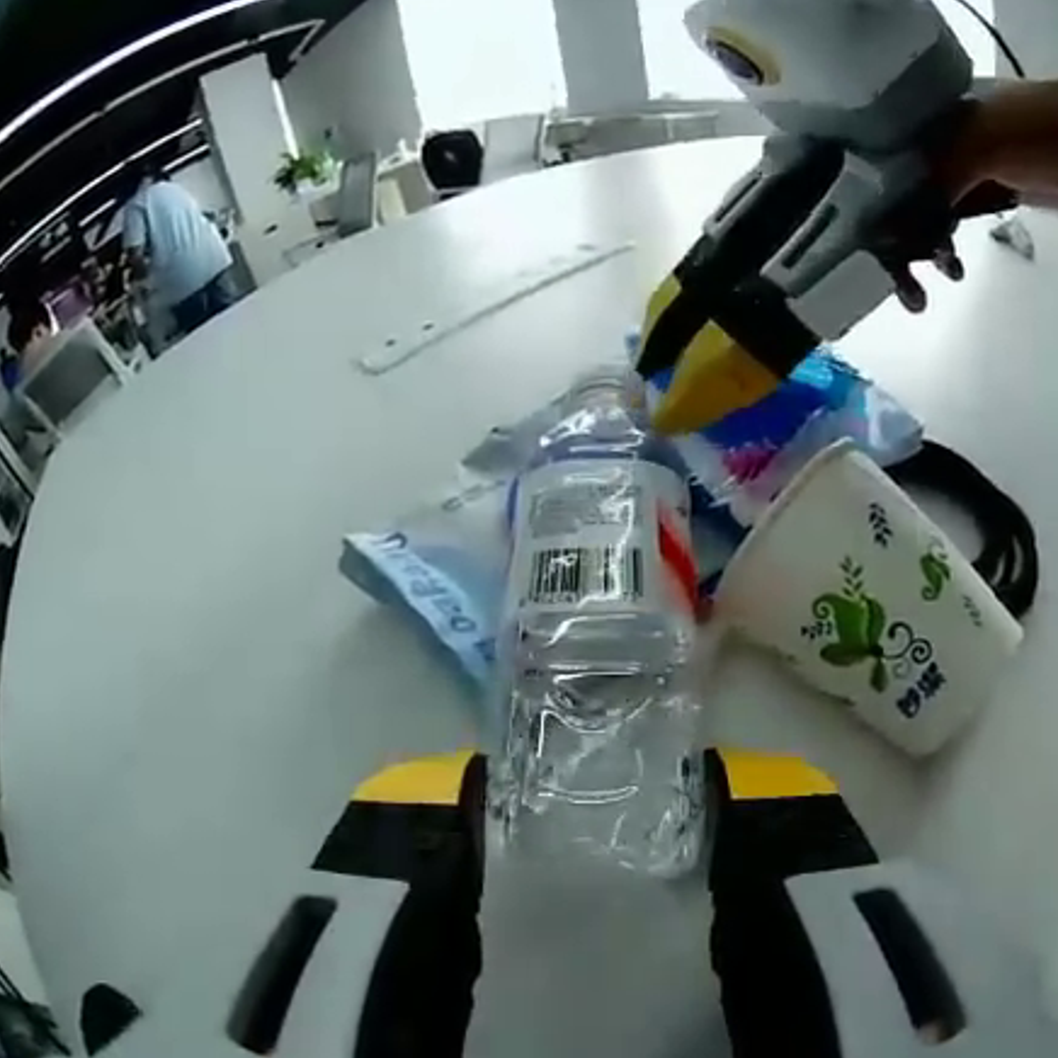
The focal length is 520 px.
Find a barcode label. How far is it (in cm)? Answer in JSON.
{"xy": [564, 573], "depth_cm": 12.7}
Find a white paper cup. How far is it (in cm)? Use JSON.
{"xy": [845, 578], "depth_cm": 12.1}
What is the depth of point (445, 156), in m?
1.806
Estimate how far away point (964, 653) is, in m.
0.103
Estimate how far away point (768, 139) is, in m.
0.150
